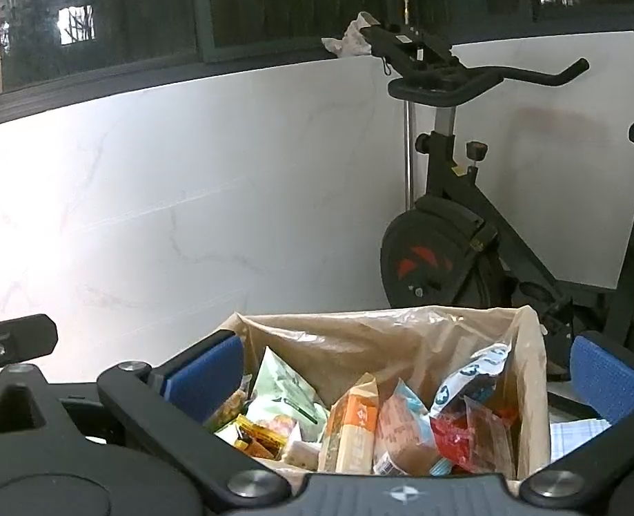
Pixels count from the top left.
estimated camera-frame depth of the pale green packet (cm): 45.8
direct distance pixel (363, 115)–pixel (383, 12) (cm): 42.2
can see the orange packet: yes
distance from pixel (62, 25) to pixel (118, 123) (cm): 33.7
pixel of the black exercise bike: (496, 227)
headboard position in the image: headboard not visible
